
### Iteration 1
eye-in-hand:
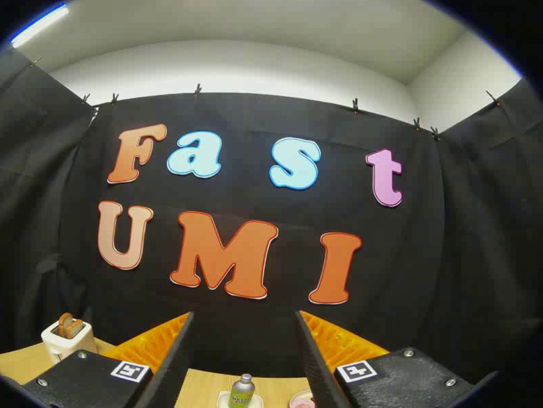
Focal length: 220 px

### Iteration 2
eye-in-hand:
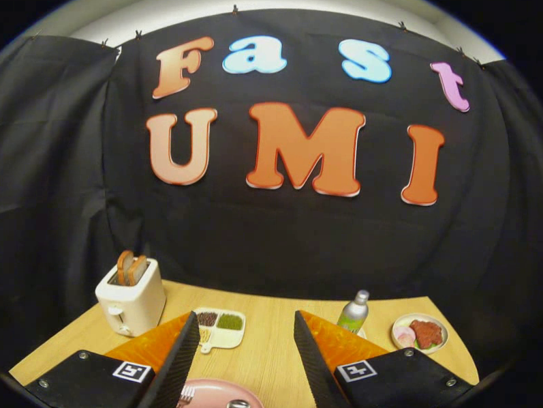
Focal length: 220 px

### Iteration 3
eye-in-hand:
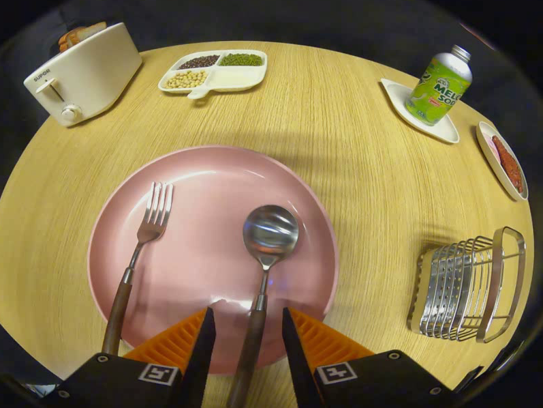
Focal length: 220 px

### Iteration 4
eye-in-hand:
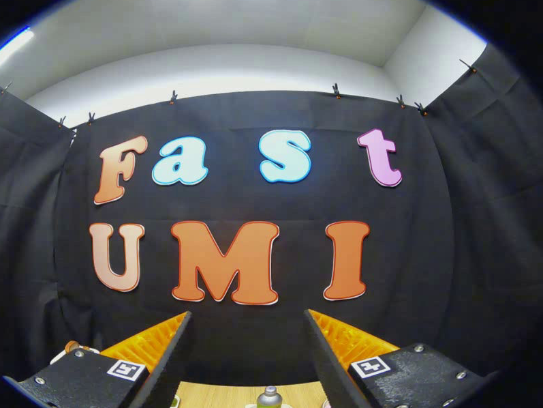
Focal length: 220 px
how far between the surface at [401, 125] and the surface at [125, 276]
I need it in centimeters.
around 135.5 cm
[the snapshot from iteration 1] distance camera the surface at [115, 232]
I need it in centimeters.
around 74.5 cm
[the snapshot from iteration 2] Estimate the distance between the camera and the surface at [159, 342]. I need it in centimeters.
around 8.5 cm
